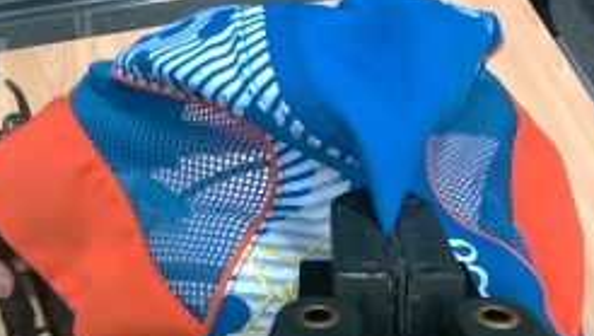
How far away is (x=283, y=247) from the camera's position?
0.12 m

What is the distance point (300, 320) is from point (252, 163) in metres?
0.06

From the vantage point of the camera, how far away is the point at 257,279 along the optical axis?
0.12 meters

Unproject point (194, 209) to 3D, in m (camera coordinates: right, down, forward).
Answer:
(-0.026, 0.010, 0.133)

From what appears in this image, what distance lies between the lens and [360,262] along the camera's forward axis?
3.29 inches

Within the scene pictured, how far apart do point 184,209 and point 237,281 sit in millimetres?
24

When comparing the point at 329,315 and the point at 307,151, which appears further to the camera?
the point at 307,151

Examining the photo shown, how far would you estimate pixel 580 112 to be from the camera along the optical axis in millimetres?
486

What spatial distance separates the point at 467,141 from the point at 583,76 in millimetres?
1422

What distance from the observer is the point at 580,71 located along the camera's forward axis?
1352 mm

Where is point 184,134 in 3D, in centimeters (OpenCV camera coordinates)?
(-2.8, -0.8, 13.3)

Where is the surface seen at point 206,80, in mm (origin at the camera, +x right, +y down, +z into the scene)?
(-20, -19, 118)

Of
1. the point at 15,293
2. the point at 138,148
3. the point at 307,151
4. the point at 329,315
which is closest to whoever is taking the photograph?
the point at 329,315

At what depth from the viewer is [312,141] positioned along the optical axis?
11.5cm

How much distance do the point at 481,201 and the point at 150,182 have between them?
8.5cm

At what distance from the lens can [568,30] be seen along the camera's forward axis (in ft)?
4.67

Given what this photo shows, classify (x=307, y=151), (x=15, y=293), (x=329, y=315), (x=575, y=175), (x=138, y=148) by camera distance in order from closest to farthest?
(x=329, y=315) < (x=307, y=151) < (x=138, y=148) < (x=15, y=293) < (x=575, y=175)

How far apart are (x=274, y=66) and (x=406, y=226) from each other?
45 mm

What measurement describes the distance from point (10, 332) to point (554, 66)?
1.655 feet

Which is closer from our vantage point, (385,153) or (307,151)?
(385,153)

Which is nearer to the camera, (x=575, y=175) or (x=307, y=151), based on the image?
(x=307, y=151)

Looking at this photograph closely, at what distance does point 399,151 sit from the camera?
99 millimetres

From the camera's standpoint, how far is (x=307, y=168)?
0.396 ft
